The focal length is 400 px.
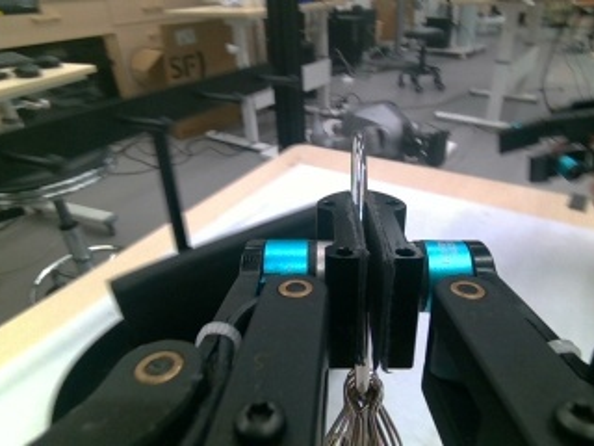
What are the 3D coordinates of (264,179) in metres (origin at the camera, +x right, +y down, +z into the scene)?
(-0.048, -0.066, 0.616)

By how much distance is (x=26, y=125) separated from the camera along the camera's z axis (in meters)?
0.210

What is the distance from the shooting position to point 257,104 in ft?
7.307

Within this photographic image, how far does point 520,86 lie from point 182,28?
7.891 ft

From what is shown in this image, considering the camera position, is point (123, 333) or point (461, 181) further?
point (461, 181)

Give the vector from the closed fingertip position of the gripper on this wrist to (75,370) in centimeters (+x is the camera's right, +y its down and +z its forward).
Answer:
(-17.0, 9.5, 17.5)

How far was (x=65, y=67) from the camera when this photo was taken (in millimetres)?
1441

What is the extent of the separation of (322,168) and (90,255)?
36.13 inches

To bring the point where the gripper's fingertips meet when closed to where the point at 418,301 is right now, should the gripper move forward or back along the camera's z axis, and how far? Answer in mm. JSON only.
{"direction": "back", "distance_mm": 30}

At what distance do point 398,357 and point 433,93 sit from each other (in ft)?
11.099

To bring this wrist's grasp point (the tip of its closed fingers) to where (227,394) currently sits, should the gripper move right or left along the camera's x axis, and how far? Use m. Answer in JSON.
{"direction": "left", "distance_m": 0.025}

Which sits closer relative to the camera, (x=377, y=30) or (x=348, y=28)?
(x=348, y=28)

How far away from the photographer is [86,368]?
0.979 feet

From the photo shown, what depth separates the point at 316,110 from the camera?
271.7 centimetres

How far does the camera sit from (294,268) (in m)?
0.089

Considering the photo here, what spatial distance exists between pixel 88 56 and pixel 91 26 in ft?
0.525

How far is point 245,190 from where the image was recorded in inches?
23.06

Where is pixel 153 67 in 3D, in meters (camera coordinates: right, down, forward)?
(-0.824, -0.893, 2.365)

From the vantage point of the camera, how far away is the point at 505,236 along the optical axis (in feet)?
1.415

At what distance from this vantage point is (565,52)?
3.604 meters

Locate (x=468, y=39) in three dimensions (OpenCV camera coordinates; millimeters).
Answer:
(1881, -2002, 4277)

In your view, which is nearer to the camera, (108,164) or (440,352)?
(440,352)

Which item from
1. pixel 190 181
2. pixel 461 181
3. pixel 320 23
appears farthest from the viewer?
pixel 320 23

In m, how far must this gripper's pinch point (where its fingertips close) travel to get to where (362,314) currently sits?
0.028

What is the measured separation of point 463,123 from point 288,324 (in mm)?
2750

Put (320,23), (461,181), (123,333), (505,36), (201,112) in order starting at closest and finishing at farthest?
(201,112) < (123,333) < (461,181) < (505,36) < (320,23)

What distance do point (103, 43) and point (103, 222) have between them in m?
1.291
